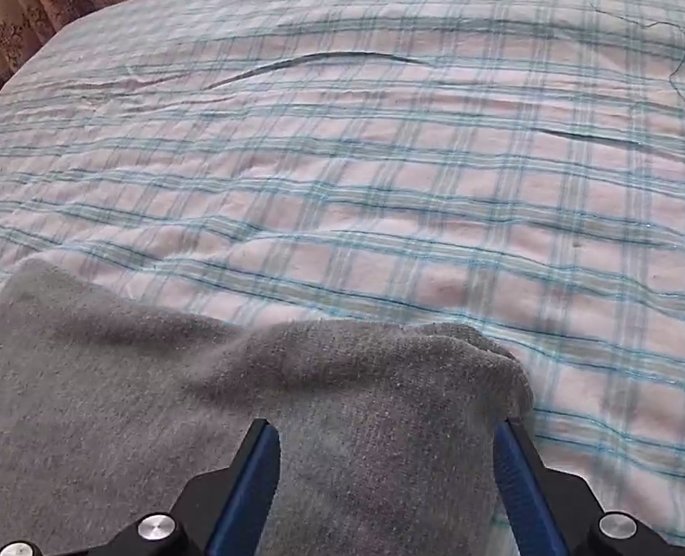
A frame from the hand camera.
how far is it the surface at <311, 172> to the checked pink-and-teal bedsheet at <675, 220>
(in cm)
19.7
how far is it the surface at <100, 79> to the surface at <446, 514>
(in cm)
51.0
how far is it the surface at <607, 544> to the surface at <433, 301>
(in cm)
15.0
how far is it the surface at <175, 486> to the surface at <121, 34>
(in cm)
55.0
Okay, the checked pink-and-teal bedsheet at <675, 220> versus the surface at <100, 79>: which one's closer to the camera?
checked pink-and-teal bedsheet at <675, 220>
